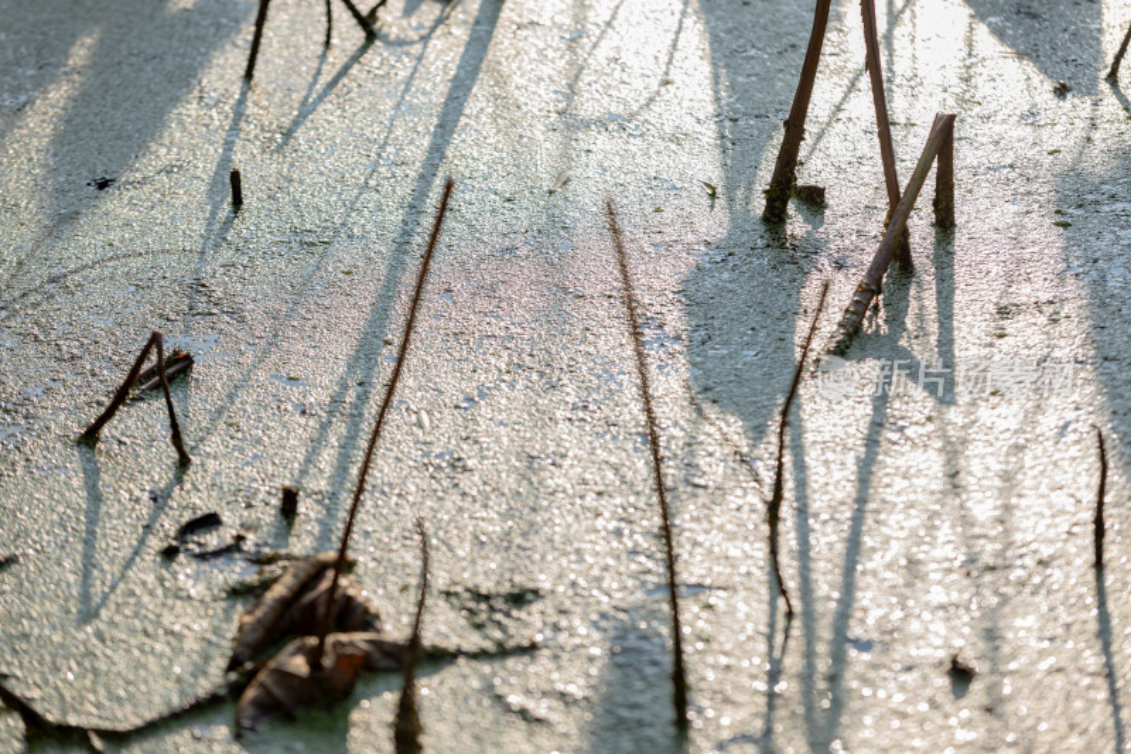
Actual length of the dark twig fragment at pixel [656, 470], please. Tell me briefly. Looks like 0.43 metres.
